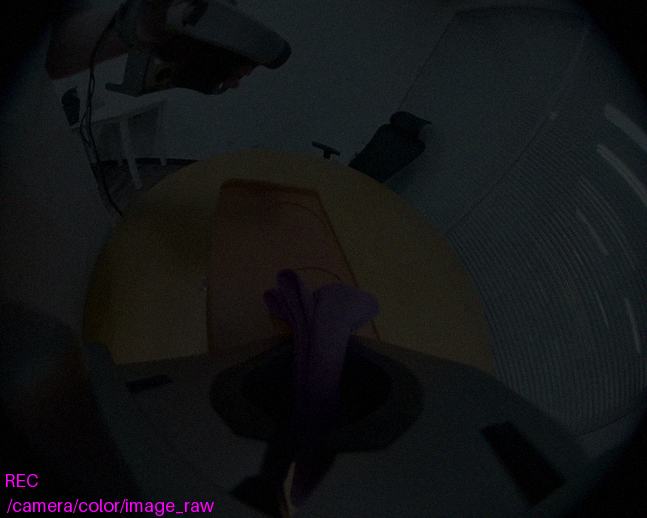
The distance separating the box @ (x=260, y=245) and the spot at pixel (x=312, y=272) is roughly 2.4 inches.
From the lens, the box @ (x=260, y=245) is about 6.2 inches away.
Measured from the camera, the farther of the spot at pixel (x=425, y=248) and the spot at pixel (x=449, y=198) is the spot at pixel (x=449, y=198).
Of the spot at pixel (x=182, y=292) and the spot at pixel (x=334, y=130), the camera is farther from the spot at pixel (x=334, y=130).
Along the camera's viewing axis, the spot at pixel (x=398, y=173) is 41.5 inches out.
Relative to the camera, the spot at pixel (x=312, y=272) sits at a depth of 6.4 inches.
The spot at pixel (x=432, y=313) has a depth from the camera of 11.8 inches.
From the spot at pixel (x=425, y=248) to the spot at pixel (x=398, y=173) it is 35.2 inches.
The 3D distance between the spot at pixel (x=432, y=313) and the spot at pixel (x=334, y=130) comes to 69.3 inches.
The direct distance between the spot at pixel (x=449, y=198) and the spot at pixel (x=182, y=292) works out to 43.4 inches.
